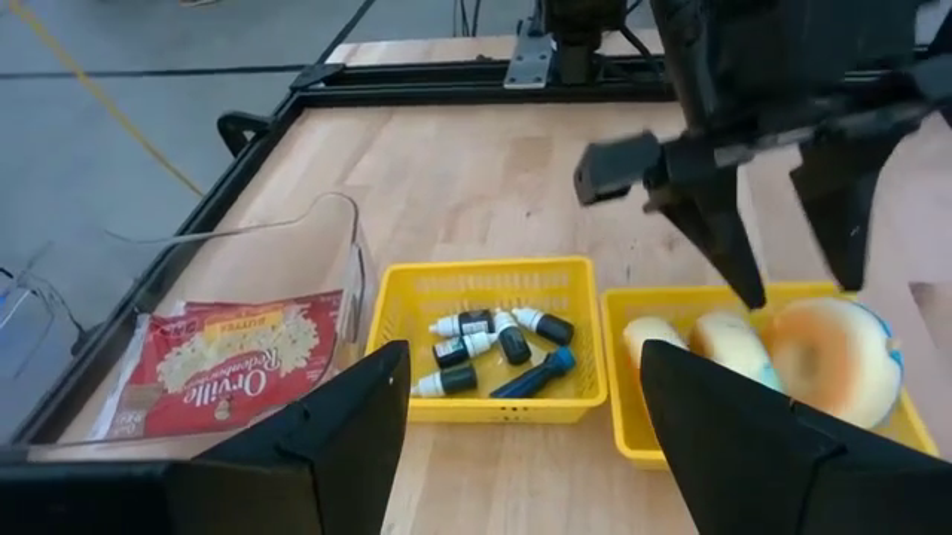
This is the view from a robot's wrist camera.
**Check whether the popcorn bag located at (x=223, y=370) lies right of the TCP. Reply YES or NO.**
NO

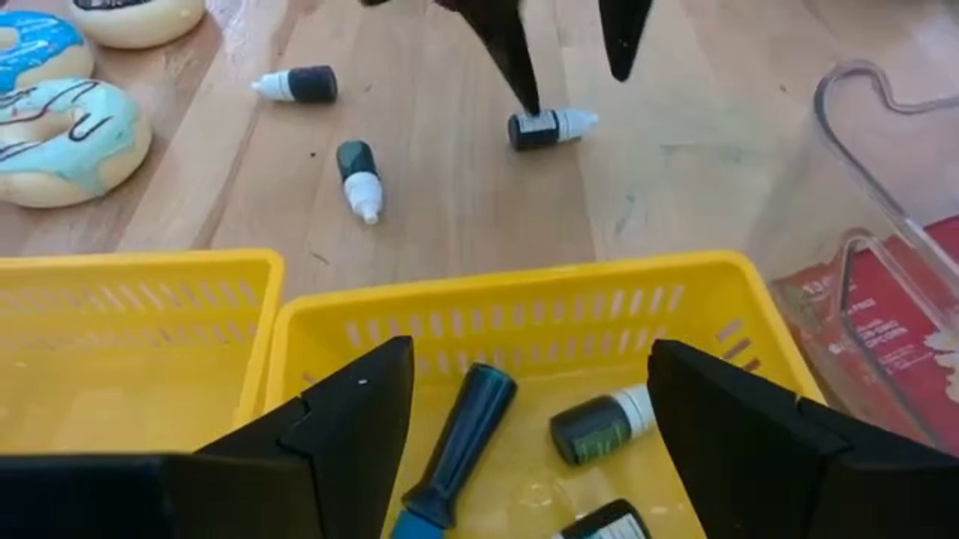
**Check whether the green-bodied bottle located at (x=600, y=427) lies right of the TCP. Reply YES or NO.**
YES

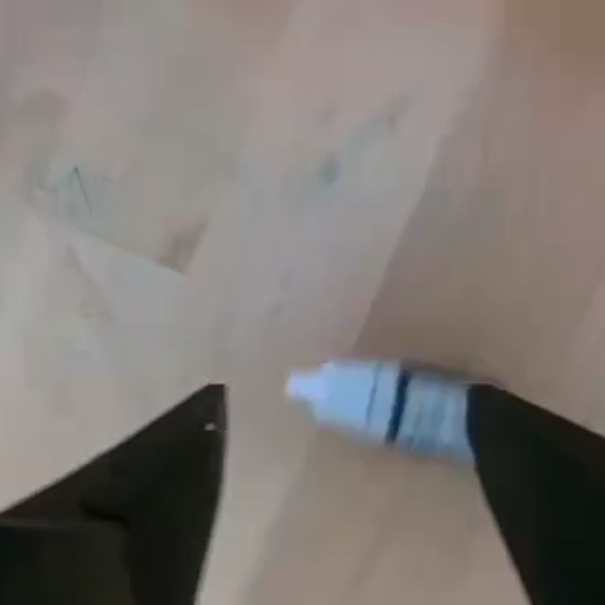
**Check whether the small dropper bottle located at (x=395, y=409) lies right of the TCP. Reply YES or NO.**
YES

